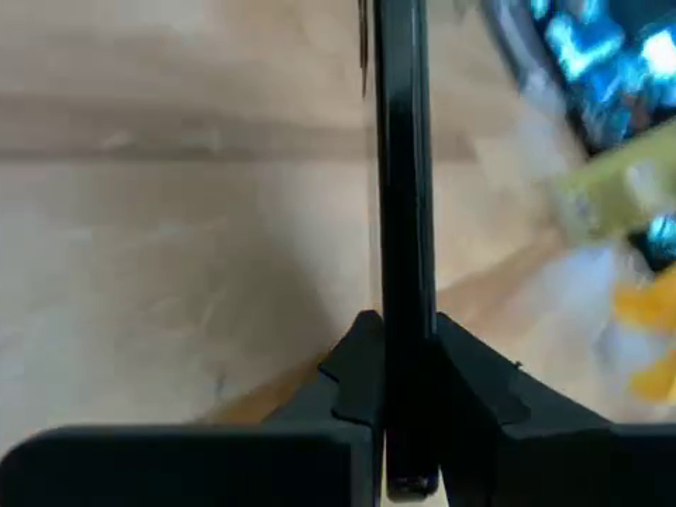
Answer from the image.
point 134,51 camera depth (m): 0.200
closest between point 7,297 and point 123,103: point 7,297
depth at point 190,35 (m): 0.232
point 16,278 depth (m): 0.136
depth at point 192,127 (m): 0.213
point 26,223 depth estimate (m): 0.143
